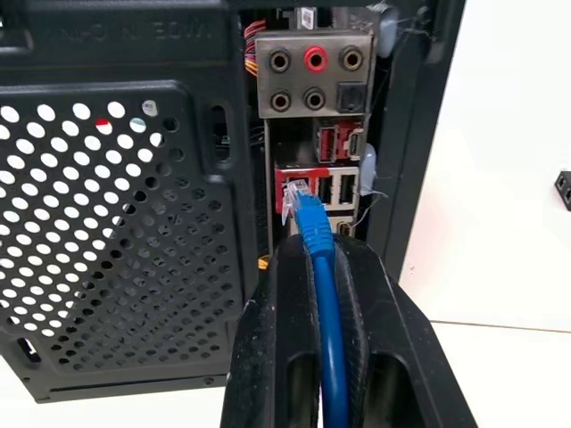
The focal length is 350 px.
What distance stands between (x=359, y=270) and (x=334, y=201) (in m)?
0.06

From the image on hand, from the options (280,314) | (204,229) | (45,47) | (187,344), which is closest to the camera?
(280,314)

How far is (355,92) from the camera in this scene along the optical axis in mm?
111

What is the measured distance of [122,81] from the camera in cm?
10.4

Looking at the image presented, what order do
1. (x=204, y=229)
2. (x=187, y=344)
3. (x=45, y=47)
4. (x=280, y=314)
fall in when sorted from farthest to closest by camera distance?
(x=187, y=344), (x=204, y=229), (x=45, y=47), (x=280, y=314)

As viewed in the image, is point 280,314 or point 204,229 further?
point 204,229

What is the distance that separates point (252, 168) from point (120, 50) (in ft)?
0.17

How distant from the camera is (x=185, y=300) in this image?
0.522 ft

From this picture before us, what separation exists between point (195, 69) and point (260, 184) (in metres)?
0.05

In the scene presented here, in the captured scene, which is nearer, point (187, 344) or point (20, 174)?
point (20, 174)

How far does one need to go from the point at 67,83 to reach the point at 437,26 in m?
0.11

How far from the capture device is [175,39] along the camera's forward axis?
0.322 feet

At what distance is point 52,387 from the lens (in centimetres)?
18.6

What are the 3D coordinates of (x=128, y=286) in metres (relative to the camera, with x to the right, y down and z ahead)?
(-0.066, 0.032, 0.153)

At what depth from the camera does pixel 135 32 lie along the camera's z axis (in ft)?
0.32

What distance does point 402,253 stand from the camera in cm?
14.7

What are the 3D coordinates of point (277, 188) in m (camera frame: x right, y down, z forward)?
(-0.001, -0.009, 0.130)

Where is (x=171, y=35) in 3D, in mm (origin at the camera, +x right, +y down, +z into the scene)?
(-30, -50, 97)

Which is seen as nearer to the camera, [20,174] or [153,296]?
[20,174]

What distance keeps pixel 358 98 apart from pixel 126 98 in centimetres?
7.2

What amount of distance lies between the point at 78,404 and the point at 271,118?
7.86 inches

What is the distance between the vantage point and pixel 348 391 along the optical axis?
62 millimetres

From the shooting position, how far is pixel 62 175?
4.73 inches
